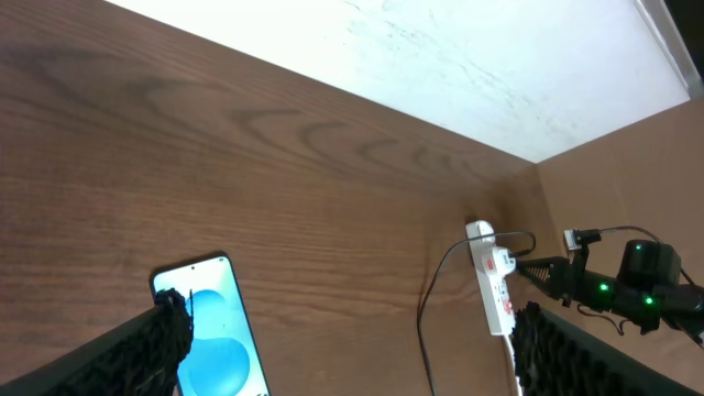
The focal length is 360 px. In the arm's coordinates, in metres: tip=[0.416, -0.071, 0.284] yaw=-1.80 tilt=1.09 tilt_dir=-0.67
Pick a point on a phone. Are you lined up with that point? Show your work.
Phone: pixel (221, 370)
Spot straight below the gripper: (131, 360)
Gap right in the picture ~ 0.075 m
Gap up in the picture ~ -0.005 m
Picture right, in the arm's axes = (cos(yaw), sin(yaw)) = (cos(-1.80), sin(-1.80)) = (-0.227, -0.974)
Picture up, in the arm's axes = (-sin(yaw), cos(yaw)) = (0.974, -0.227)
Move = gap right * picture right + gap up * picture up = 0.075 * (-0.227, -0.974) + (-0.005) * (0.974, -0.227) = (-0.022, -0.072) m
Target = tip + move = (0.416, -0.071) + (-0.022, -0.072) = (0.394, -0.143) m
Length of the move = sqrt((-0.022)**2 + (-0.072)**2) = 0.075 m
Lined up (within 0.02 m)? 0.075 >= 0.02, so no
